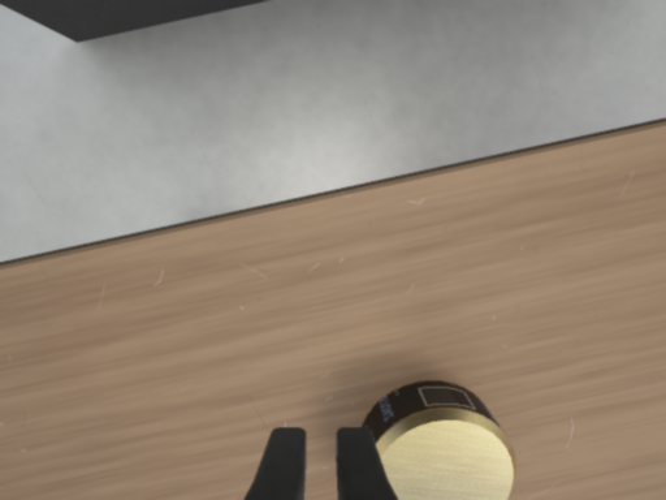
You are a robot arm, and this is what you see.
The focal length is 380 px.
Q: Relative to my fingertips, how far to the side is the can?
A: 6.2 cm right
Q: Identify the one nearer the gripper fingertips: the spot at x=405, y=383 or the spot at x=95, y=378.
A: The spot at x=405, y=383
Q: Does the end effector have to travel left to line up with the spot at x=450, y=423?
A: Nope
